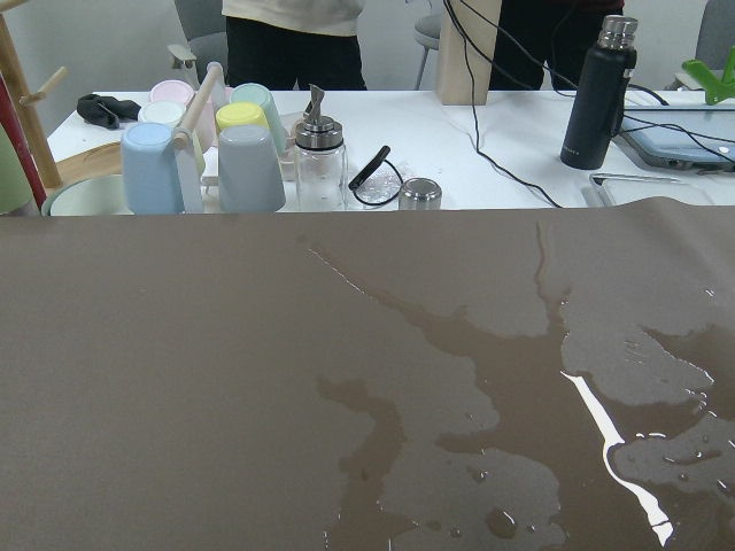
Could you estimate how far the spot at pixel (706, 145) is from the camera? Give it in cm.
about 89.1 cm

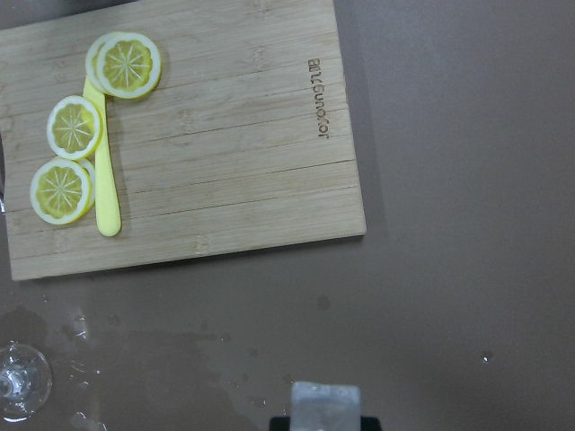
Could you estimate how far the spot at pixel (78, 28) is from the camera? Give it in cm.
about 38.7 cm

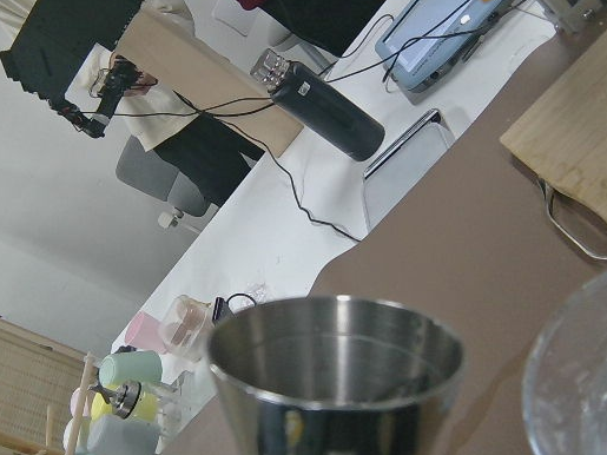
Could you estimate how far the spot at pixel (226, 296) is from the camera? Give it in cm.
about 104.3 cm

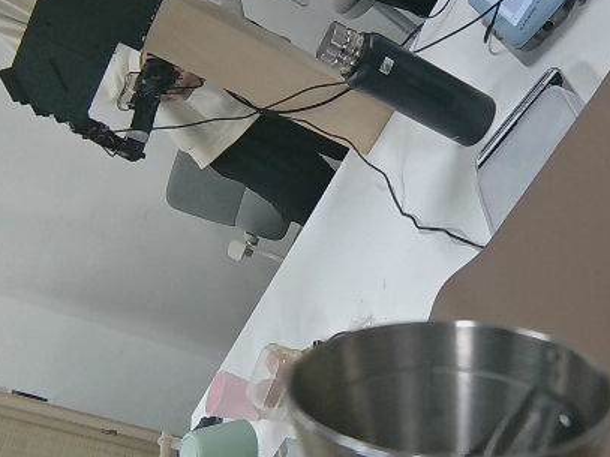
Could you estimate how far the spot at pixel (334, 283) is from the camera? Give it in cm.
about 109.9 cm

